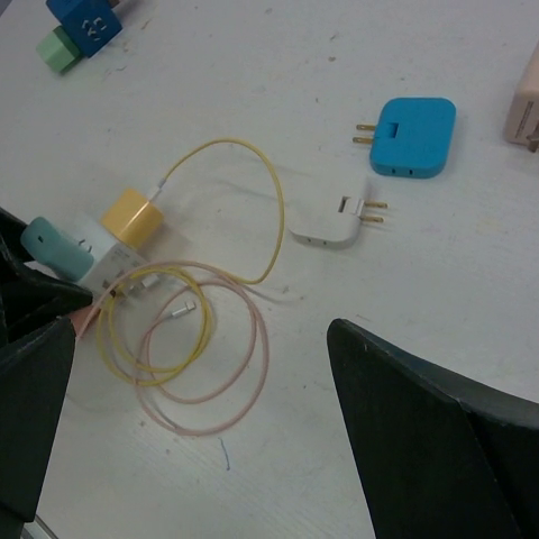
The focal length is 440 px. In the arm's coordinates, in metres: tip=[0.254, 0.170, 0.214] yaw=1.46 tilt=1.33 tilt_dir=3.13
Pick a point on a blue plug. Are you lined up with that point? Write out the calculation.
Blue plug: at (411, 139)
Spot straight below the gripper: (311, 407)
Gap right in the image ≈ 0.102 m
Gap up in the image ≈ 0.192 m
Image right, in the arm's axes = (cos(yaw), sin(yaw)) = (cos(1.46), sin(1.46)) = (0.111, 0.994)
Image up, in the arm's axes = (-sin(yaw), cos(yaw)) = (-0.994, 0.111)
Move = gap right × image right + gap up × image up = 0.102 × (0.111, 0.994) + 0.192 × (-0.994, 0.111) = (-0.180, 0.123) m
New position = tip + move = (0.254, 0.170) + (-0.180, 0.123) = (0.074, 0.293) m
Length of the move = √((-0.180)² + 0.123²) = 0.218 m
Lined up (within 0.02 m)? 0.218 ≥ 0.02, so no
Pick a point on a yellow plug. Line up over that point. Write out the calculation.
Yellow plug: at (131, 219)
Spot straight below the gripper: (311, 407)
Gap right in the image ≈ -0.125 m
Gap up in the image ≈ 0.155 m
Image right, in the arm's axes = (cos(yaw), sin(yaw)) = (cos(1.46), sin(1.46)) = (0.111, 0.994)
Image up, in the arm's axes = (-sin(yaw), cos(yaw)) = (-0.994, 0.111)
Move = gap right × image right + gap up × image up = -0.125 × (0.111, 0.994) + 0.155 × (-0.994, 0.111) = (-0.168, -0.107) m
New position = tip + move = (0.254, 0.170) + (-0.168, -0.107) = (0.086, 0.063) m
Length of the move = √((-0.168)² + (-0.107)²) = 0.199 m
Lined up before the move (within 0.02 m)? 0.199 ≥ 0.02, so no
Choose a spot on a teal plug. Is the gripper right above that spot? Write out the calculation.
Teal plug: at (49, 246)
Spot straight below the gripper: (311, 407)
Gap right in the image ≈ -0.169 m
Gap up in the image ≈ 0.117 m
Image right, in the arm's axes = (cos(yaw), sin(yaw)) = (cos(1.46), sin(1.46)) = (0.111, 0.994)
Image up, in the arm's axes = (-sin(yaw), cos(yaw)) = (-0.994, 0.111)
Move = gap right × image right + gap up × image up = -0.169 × (0.111, 0.994) + 0.117 × (-0.994, 0.111) = (-0.135, -0.155) m
New position = tip + move = (0.254, 0.170) + (-0.135, -0.155) = (0.119, 0.015) m
Length of the move = √((-0.135)² + (-0.155)²) = 0.206 m
Lined up (within 0.02 m)? 0.206 ≥ 0.02, so no
